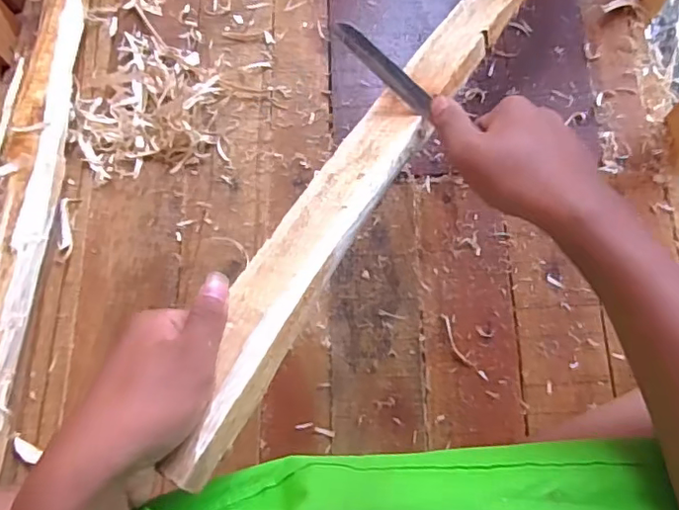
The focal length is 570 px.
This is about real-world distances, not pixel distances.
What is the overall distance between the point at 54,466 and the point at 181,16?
53.4 cm

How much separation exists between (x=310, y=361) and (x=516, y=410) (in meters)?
0.20

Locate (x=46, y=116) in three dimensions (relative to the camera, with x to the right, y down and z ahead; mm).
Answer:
(-293, -141, 589)

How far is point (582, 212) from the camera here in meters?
0.31

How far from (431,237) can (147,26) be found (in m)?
0.40

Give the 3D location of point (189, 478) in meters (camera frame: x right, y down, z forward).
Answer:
(-0.076, 0.115, 0.304)

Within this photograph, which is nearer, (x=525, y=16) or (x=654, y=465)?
(x=654, y=465)

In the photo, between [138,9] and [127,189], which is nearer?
[127,189]

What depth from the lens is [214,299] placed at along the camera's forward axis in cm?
34.4

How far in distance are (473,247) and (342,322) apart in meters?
0.15

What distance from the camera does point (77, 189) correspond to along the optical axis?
603 millimetres

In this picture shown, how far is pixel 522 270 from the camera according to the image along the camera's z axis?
0.55 m

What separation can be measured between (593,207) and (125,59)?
0.53 metres

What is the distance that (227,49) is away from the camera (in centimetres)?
63.8

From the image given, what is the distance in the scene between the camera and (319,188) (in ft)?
1.27

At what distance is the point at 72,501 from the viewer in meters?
0.27

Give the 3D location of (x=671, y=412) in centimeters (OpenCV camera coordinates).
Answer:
(18.1, 8.5, 30.0)

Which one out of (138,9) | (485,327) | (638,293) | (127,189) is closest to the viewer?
(638,293)

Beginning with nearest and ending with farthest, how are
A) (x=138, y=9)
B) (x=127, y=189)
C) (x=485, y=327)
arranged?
(x=485, y=327), (x=127, y=189), (x=138, y=9)

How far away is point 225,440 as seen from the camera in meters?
0.32

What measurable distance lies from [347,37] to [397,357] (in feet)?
0.95

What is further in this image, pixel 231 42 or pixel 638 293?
pixel 231 42

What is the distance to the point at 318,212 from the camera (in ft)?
1.22
